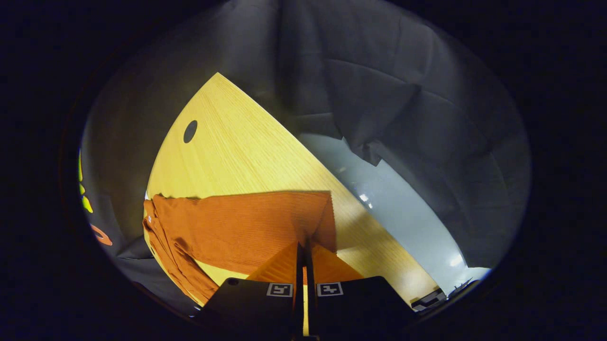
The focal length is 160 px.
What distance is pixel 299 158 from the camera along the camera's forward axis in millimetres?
165

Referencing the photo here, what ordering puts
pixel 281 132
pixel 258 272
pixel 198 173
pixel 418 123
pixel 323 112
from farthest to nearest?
pixel 323 112, pixel 418 123, pixel 198 173, pixel 281 132, pixel 258 272

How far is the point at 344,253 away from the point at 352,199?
0.224ft

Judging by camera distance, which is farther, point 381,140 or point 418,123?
point 381,140

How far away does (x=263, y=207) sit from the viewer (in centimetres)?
16.9

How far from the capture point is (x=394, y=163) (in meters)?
0.694

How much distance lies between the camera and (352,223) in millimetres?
139

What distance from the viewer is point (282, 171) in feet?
0.559

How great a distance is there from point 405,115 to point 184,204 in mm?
627

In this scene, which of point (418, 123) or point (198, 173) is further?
point (418, 123)

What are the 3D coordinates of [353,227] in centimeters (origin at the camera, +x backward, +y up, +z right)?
(-13.9, -6.1, 4.9)

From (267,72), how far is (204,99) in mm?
217

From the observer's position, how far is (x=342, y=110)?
0.538 metres

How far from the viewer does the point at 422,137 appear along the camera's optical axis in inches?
15.58

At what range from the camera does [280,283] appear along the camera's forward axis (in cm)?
6.4

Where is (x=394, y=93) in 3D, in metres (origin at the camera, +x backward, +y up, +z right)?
(-0.315, 0.258, 0.255)

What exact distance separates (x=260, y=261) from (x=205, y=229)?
0.373 feet

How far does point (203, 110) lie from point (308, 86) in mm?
388

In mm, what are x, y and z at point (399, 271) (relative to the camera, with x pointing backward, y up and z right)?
(-114, -126, 109)

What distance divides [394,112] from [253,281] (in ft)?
1.782

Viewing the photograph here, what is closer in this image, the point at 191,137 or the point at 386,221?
the point at 191,137

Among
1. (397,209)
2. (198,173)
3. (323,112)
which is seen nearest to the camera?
(198,173)

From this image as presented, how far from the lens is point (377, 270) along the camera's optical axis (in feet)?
0.405
